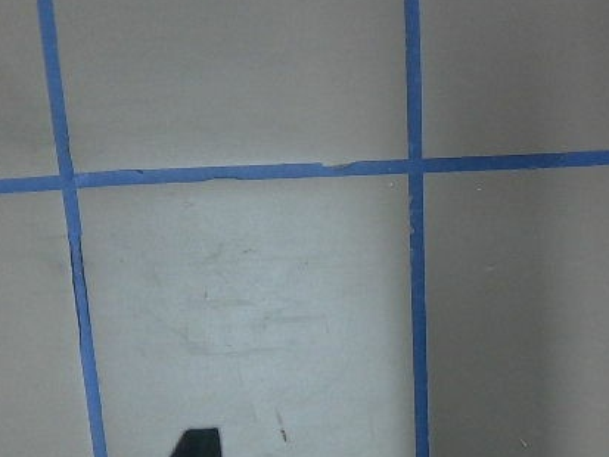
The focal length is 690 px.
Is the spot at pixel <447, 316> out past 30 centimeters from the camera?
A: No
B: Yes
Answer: B: Yes
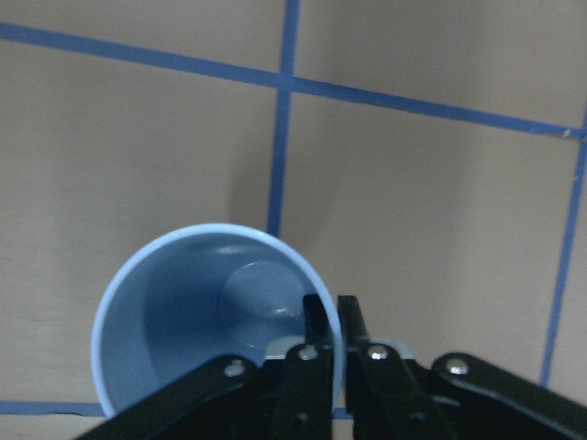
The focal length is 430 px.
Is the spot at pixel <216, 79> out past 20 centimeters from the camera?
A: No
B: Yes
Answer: B: Yes
